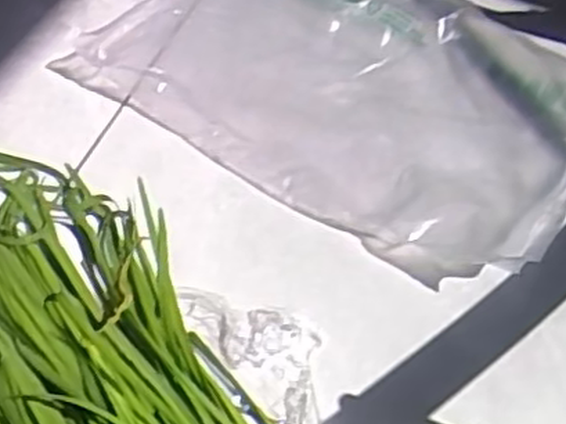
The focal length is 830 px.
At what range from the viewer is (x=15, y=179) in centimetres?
51.4

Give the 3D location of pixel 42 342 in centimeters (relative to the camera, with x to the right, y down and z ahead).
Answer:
(-12.3, 6.7, 42.7)

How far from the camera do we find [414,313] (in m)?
0.467

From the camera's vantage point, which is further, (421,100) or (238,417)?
(421,100)

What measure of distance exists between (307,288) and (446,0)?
0.279m

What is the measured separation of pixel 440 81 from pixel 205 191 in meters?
0.198

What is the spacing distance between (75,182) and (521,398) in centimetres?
28.5

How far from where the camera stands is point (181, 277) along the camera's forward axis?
1.546 feet

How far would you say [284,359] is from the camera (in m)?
0.440

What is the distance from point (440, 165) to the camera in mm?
535

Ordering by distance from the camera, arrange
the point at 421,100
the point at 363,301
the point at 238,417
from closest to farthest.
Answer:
the point at 238,417 < the point at 363,301 < the point at 421,100

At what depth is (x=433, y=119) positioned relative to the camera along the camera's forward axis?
1.851 ft

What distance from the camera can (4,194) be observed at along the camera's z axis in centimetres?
50.2

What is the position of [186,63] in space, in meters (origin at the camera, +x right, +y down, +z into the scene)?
(-0.067, -0.103, 0.570)

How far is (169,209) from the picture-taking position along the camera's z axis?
504mm

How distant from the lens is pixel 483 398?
0.436 meters

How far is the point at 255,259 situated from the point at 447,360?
0.396 ft

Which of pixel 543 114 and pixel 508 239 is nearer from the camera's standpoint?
pixel 508 239

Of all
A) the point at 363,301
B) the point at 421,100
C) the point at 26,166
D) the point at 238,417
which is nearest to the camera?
the point at 238,417

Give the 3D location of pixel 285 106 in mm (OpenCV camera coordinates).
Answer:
(2, -72, 563)

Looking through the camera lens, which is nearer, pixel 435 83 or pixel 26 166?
pixel 26 166

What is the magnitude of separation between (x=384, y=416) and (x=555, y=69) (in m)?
0.301

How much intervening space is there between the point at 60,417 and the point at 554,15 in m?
0.474
